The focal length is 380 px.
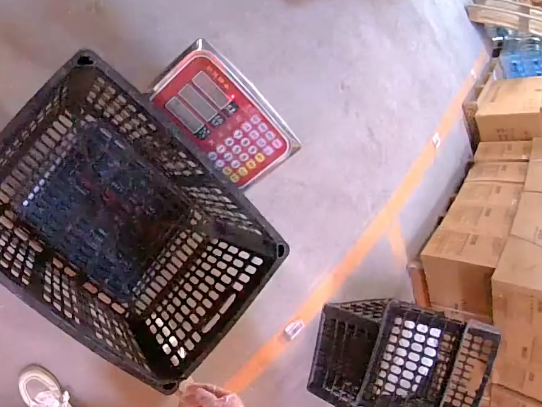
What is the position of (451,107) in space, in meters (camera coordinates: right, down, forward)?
(1.261, -0.654, 2.273)

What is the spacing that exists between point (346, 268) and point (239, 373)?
57.2 cm

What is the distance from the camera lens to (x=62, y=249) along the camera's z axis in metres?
0.708

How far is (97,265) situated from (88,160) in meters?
0.236

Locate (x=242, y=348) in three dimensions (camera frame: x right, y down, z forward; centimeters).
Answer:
(-7.7, 45.3, 112.9)

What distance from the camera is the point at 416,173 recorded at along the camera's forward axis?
1802 mm

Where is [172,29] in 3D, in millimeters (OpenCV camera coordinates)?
(-257, -534, 1024)

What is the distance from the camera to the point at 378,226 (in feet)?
5.105

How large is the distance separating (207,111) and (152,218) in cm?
34.3

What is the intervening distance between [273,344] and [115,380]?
54.4 cm

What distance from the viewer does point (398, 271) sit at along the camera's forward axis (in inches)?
66.22

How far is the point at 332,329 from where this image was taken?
1.292m

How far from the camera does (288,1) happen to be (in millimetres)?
1272

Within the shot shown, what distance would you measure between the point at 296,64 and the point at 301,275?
0.730 metres

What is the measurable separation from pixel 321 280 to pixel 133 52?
38.06 inches

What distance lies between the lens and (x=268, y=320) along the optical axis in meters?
1.183

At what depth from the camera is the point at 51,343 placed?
0.787 metres

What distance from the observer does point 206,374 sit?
41.82 inches
